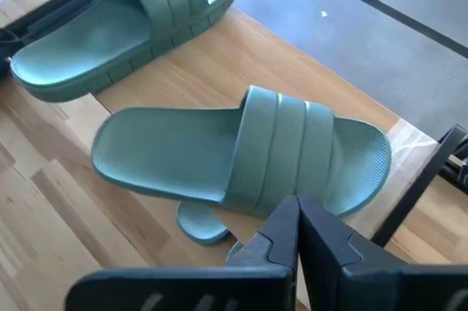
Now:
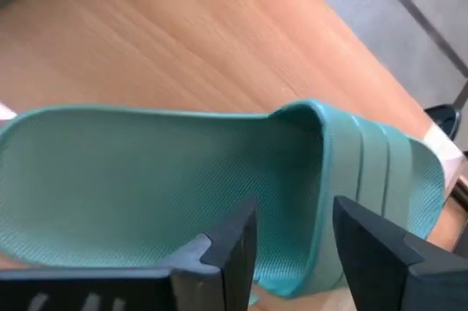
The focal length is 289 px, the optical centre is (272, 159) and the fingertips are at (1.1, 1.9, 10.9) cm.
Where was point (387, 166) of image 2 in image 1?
[303, 127]
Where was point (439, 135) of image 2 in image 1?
[408, 128]
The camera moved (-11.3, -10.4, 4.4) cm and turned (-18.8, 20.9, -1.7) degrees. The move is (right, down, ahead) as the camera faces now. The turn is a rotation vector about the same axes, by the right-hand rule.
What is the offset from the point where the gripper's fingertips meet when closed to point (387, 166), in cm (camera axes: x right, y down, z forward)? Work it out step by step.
Same point in image 1: (303, 127)
Lens distortion: small
Corrected for the turn = (303, 127) rotated by (18.8, -20.9, 1.7) degrees = (195, 19)
Disparity in x = 195 - 387 = -192 px
Pixels from centre = 195 - 272 = -77 px
Depth = (focal length * move right - pixels from centre * move ahead) / disparity = (289 * (-11.3) - (-77) * 4.4) / (-192) = (-3265.7 - (-338.8)) / (-192) = -2926.9 / (-192) = 15.2 cm
Right of the camera = (x - centre x) * depth / focal length = (387 - 272) * 15.2 / 289 = 6.0 cm
Down from the camera = (y - centre y) * depth / focal length = (166 - 159) * 15.2 / 289 = 0.4 cm
From the fingertips = (right, down, depth) - fingertips = (6.0, 0.4, 15.2) - (1.1, 1.9, 10.9) = (4.9, -1.5, 4.3) cm
Between the fingers? no
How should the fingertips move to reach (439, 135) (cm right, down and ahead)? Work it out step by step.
Same point in image 1: (408, 128)
Lens distortion: small
Corrected for the turn = (408, 128) rotated by (18.8, -20.9, 1.7) degrees = (301, 35)
Disparity in x = 301 - 439 = -138 px
Pixels from centre = 301 - 272 = 29 px
Depth = (focal length * move right - pixels from centre * move ahead) / disparity = (289 * (-11.3) - 29 * 4.4) / (-138) = (-3265.7 - 127.6) / (-138) = -3393.3 / (-138) = 24.6 cm
Right of the camera = (x - centre x) * depth / focal length = (439 - 272) * 24.6 / 289 = 14.2 cm
Down from the camera = (y - centre y) * depth / focal length = (135 - 159) * 24.6 / 289 = -2.0 cm
From the fingertips = (right, down, depth) - fingertips = (14.2, -2.0, 24.6) - (1.1, 1.9, 10.9) = (13.1, -3.9, 13.7) cm
Between the fingers? no
